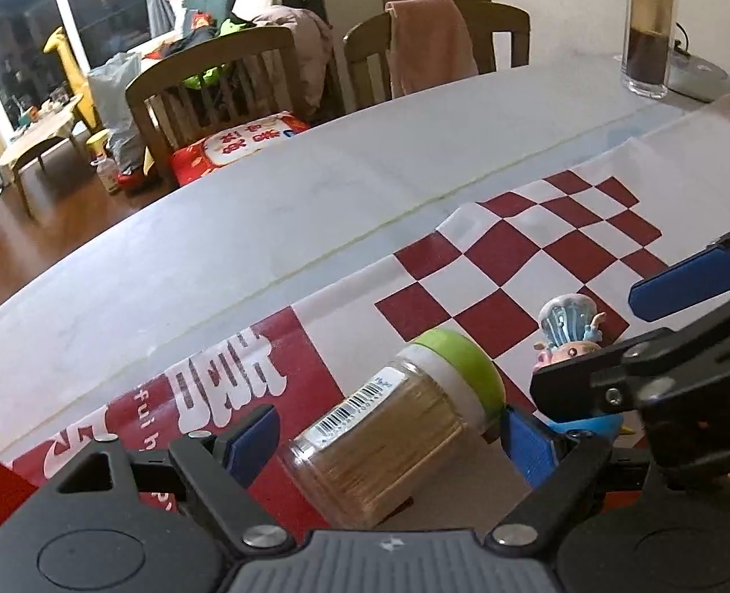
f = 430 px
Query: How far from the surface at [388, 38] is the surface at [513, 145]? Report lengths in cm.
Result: 57.0 cm.
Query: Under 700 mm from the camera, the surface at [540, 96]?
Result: Yes.
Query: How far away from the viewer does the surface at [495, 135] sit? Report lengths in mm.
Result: 347 mm.
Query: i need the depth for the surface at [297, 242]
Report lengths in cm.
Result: 28.2 cm.
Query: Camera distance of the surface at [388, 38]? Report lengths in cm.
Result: 74.2 cm.
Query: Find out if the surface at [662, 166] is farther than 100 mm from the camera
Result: Yes.
